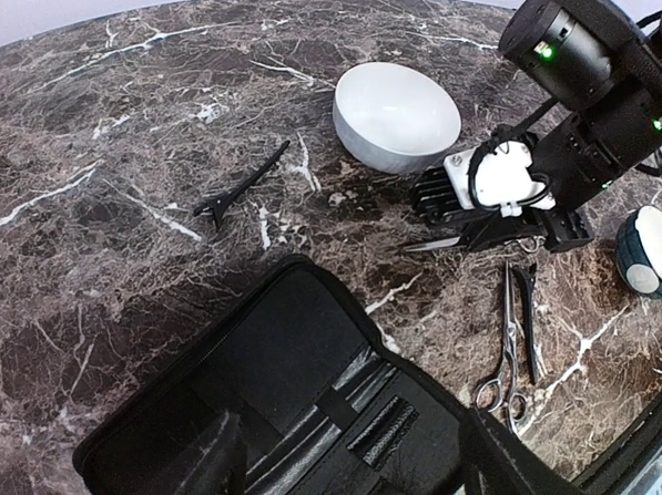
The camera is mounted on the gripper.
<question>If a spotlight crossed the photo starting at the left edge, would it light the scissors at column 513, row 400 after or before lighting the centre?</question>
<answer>after</answer>
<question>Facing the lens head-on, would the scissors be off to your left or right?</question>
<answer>left</answer>
